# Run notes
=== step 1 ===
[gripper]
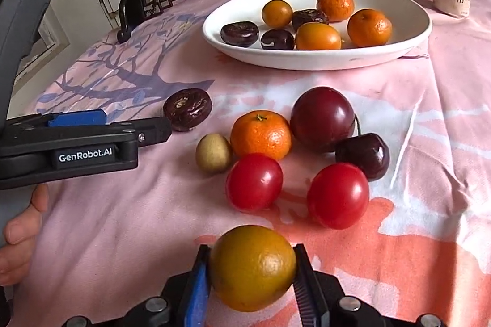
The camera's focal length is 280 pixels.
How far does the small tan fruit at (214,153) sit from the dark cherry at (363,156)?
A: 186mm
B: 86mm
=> B
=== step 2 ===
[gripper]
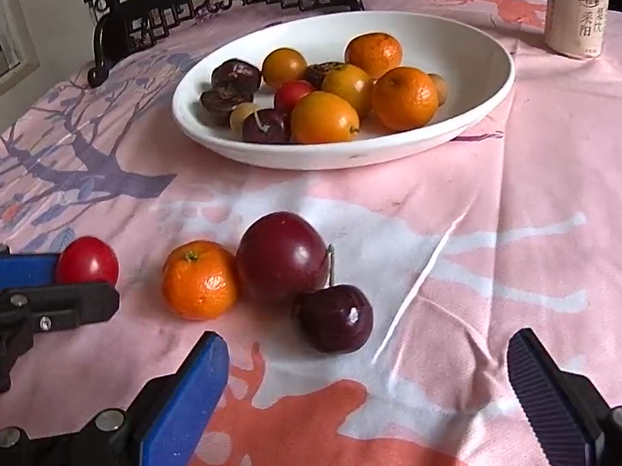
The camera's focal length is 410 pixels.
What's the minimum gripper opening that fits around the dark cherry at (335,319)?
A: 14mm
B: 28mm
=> B
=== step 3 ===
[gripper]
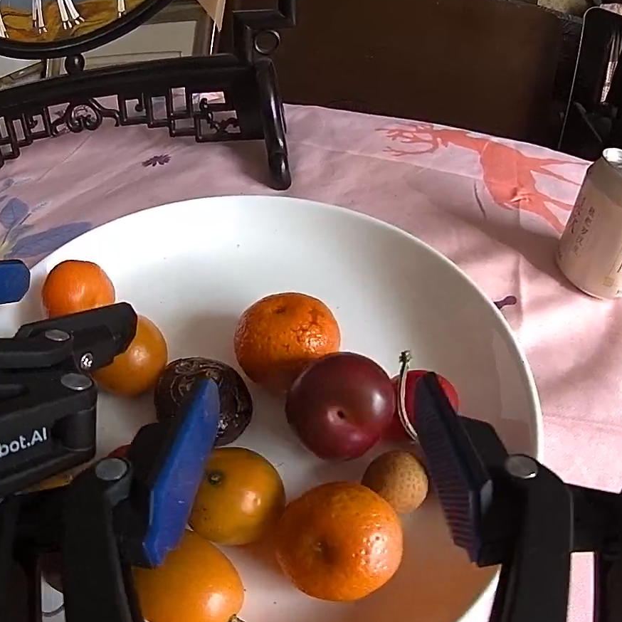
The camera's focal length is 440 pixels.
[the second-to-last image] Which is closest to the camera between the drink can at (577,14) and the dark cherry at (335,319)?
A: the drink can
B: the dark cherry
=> B
